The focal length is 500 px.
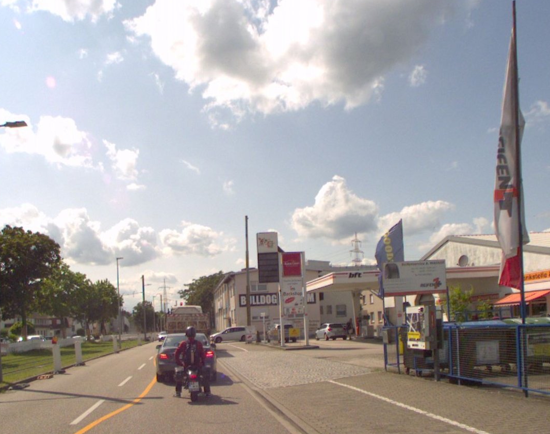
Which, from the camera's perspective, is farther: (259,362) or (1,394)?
(259,362)

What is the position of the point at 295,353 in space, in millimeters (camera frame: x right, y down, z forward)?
(984, 6957, 25670)

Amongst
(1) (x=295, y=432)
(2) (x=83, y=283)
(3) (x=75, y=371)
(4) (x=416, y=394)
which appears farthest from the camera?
(2) (x=83, y=283)

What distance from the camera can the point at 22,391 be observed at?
42.6 ft

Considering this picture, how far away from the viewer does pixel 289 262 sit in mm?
32858

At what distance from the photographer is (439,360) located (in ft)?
40.4

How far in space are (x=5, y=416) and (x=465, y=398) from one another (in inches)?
339

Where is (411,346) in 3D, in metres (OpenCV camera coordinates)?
(3.28, 3.16, 12.67)

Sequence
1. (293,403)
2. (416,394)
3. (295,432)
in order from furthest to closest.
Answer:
(416,394)
(293,403)
(295,432)

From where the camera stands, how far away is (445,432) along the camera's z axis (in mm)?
6651

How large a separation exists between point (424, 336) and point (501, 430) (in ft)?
17.7

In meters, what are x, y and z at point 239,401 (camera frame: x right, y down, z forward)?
(-0.77, 3.84, 10.16)

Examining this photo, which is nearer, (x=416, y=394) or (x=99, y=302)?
(x=416, y=394)

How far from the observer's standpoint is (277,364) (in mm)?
19367

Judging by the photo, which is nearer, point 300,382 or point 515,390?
point 515,390

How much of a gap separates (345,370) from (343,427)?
8782 mm

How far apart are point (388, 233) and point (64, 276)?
160ft

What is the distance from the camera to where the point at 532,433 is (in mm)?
6434

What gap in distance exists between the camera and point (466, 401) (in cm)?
885

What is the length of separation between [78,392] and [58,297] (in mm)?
49598

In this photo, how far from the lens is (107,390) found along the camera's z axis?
12.2 meters

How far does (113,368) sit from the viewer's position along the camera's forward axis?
65.4 ft

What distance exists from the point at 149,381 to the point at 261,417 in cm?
717
